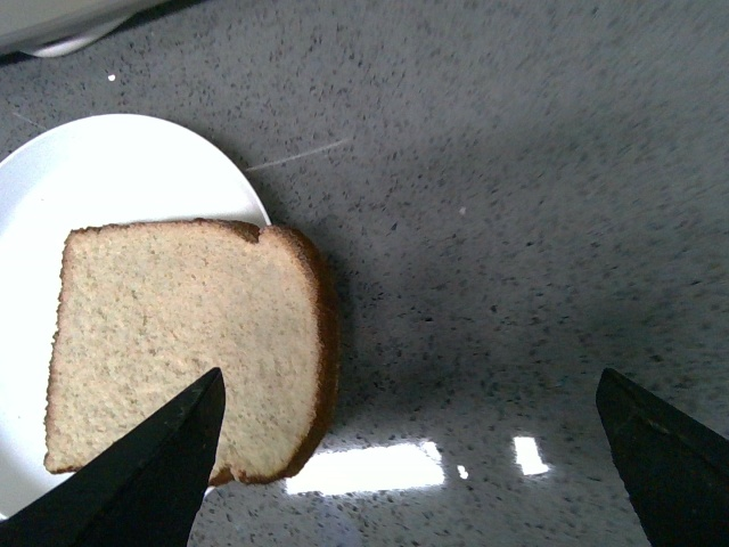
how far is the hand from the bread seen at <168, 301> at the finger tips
Something like 12.0 centimeters.

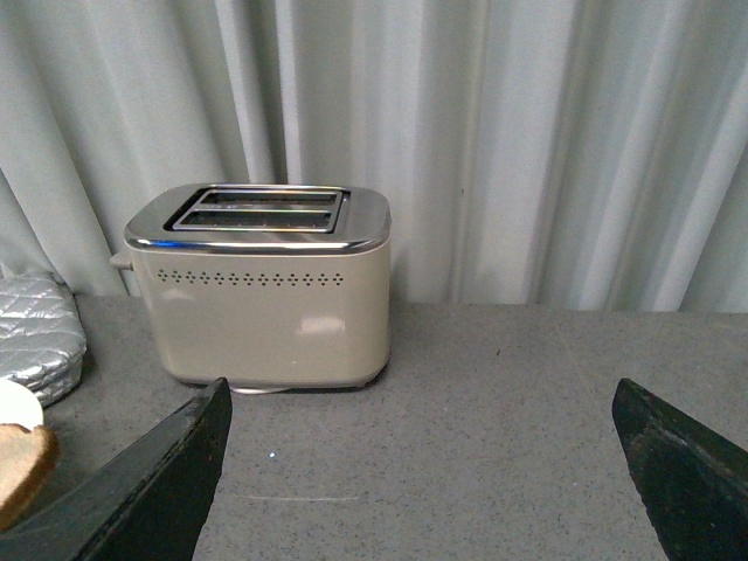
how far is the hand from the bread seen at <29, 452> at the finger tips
Something like 37.7 centimeters.

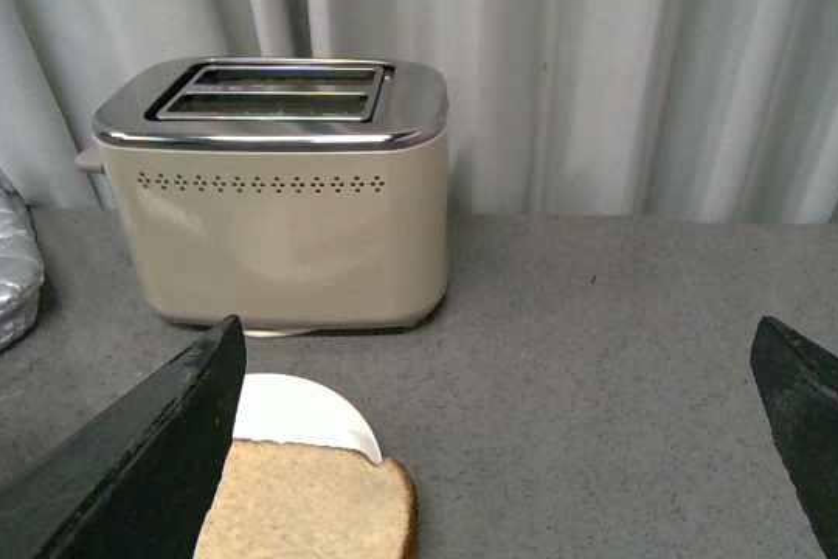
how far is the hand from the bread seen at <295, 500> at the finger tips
Something like 30.8 centimeters.

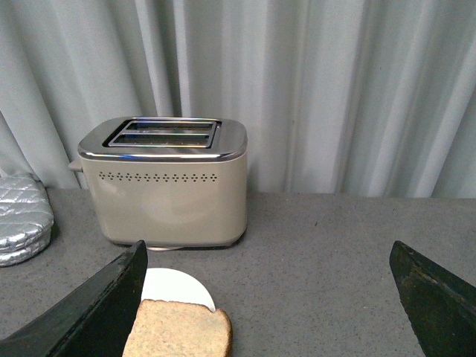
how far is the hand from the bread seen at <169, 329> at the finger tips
Something like 31.1 centimeters.

